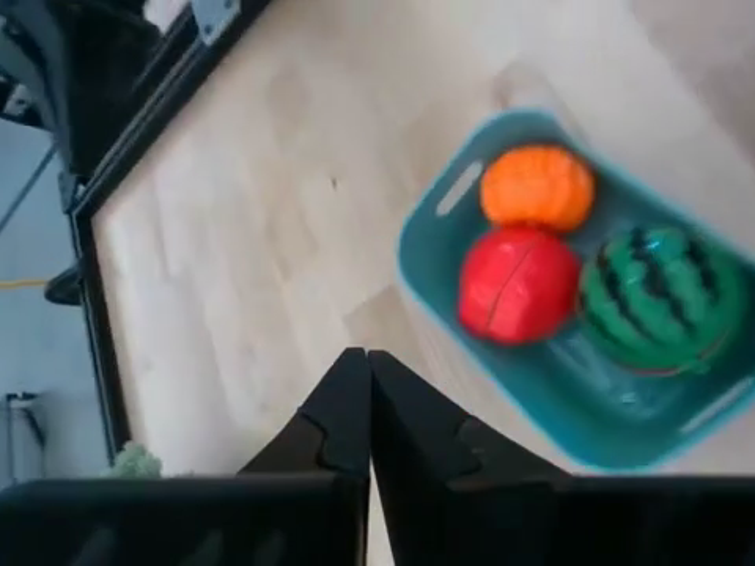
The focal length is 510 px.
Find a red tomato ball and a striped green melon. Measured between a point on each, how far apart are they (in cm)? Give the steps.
Red tomato ball: pixel (521, 266), depth ≈ 23.7 cm
Striped green melon: pixel (661, 305), depth ≈ 19.5 cm
Gap across the image ≈ 4.2 cm
Depth gap = 23.7 - 19.5 = 4.2 cm
Distance = sqrt(gap across the image^2 + depth gap^2) = sqrt(4.2^2 + 4.2^2) = 5.9 cm
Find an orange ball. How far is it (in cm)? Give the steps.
Position in the image: (535, 181)
Edges: (533, 226), (542, 146)
Span in pixels = sqrt((542 - 533)^2 + (226 - 146)^2) = 81 px
True span ≈ 3.8 cm
Depth = focal length * true span / span in pixels = 510 * 3.8 / 81 = 23.9 cm
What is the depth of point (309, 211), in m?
0.401
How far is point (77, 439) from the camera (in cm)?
241.1
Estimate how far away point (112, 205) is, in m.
0.612
